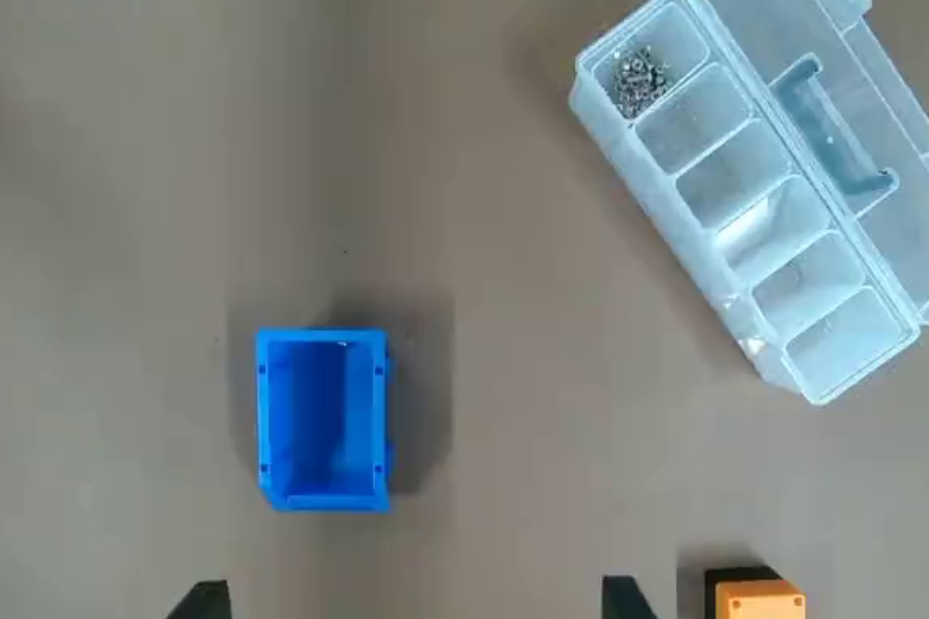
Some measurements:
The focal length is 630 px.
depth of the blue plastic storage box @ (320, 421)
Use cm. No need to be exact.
approximately 64cm
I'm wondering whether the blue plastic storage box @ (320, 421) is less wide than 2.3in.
nope
